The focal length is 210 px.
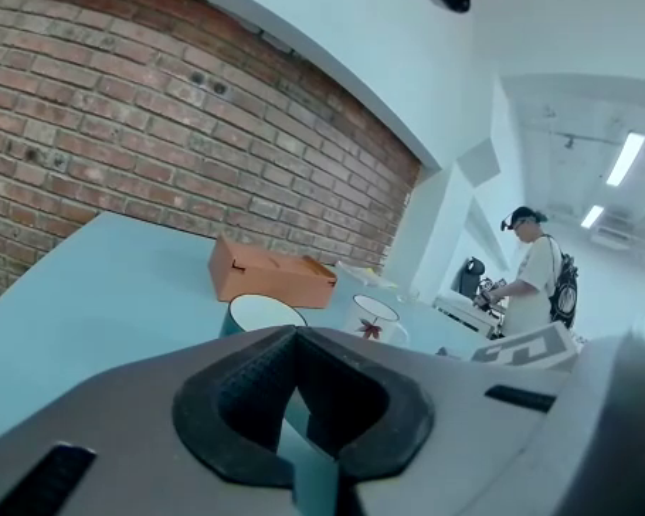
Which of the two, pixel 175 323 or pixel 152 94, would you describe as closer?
pixel 175 323

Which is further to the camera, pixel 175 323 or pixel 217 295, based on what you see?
pixel 217 295

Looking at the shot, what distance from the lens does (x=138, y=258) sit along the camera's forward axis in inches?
12.00

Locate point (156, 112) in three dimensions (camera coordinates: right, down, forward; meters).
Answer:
(-0.425, -0.371, 0.373)

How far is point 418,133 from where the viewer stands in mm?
801

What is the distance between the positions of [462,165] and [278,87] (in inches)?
40.01

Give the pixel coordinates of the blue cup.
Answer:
(262, 315)

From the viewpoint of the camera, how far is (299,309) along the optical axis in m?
0.430

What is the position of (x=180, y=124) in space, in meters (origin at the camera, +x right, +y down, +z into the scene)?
(-0.374, -0.354, 0.423)

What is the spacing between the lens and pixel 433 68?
2.404 ft

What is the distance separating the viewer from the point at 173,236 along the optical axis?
480 millimetres

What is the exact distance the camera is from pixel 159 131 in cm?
39.8

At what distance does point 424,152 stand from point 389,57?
460 mm

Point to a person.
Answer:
(529,277)

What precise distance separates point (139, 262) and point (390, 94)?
90.9cm

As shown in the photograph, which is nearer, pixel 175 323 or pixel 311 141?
pixel 175 323

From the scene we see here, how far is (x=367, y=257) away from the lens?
109.2 centimetres

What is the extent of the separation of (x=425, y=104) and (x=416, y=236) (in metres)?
0.639

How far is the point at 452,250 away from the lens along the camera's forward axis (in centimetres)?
124.5
